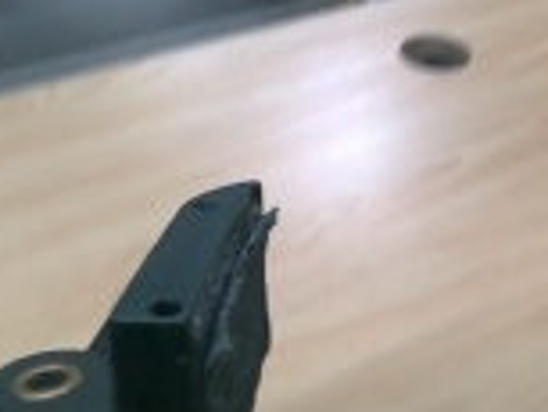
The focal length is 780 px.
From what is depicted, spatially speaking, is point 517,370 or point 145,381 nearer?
point 145,381

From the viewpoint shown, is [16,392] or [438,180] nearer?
[16,392]

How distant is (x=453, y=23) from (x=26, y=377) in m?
0.525

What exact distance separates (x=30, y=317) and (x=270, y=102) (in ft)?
0.647

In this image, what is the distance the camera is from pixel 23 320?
1.130ft

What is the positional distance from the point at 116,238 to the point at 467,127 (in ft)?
0.690

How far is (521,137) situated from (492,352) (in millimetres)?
164

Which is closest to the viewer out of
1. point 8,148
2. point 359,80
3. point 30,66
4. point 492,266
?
point 492,266

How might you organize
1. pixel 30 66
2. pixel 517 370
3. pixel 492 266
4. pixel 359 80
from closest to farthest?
1. pixel 517 370
2. pixel 492 266
3. pixel 359 80
4. pixel 30 66

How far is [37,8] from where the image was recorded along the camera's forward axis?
183.7 cm

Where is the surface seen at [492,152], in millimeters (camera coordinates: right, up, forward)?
(125, 31, 433)

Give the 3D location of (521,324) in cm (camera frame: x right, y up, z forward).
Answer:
(11.0, -5.3, 33.7)

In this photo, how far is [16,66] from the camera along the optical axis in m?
1.648

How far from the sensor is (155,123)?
1.501ft

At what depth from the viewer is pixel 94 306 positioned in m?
0.350

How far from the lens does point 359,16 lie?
0.560 metres

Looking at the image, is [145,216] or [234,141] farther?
[234,141]

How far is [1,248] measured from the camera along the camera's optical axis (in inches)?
14.92

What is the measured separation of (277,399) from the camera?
0.310 m

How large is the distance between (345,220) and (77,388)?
0.326 metres

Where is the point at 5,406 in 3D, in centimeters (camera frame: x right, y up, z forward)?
(-2.2, -1.6, 6.7)

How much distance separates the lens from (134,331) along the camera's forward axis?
0.239ft

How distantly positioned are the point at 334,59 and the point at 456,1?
13.2 centimetres
